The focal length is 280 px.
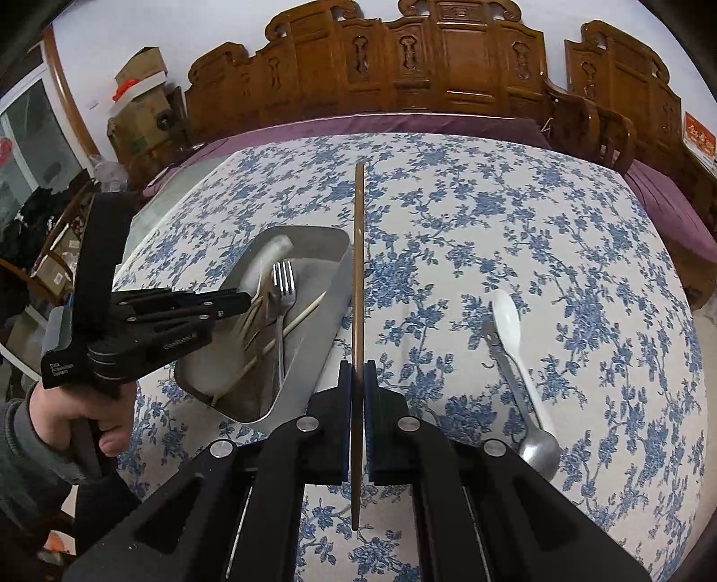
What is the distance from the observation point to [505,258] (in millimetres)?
286

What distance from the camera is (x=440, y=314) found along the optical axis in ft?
0.86

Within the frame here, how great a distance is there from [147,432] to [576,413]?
0.45 metres

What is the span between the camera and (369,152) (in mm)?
506

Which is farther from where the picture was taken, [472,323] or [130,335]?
[472,323]

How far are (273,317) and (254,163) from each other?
518 millimetres

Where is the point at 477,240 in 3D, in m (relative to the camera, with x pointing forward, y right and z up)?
(0.310, 0.147, 0.076)

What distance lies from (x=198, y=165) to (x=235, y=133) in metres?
0.85

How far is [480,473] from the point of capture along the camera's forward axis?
0.198 feet

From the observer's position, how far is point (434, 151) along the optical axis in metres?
0.47

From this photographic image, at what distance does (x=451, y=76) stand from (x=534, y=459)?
1.28 m

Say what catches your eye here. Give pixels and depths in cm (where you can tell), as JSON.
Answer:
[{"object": "floral tablecloth", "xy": [559, 251], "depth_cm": 27.6}, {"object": "metal spoon", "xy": [528, 425], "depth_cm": 17.9}, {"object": "brown chopstick", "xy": [358, 269]}, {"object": "white spoon", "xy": [508, 323], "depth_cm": 23.5}]

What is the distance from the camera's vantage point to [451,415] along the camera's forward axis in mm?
203

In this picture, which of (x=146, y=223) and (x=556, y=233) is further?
(x=146, y=223)

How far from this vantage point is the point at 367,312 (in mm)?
279

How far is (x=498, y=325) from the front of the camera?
0.776 ft

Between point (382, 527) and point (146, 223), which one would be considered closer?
point (382, 527)

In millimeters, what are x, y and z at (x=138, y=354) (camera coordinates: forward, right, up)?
(112, -118, -28)
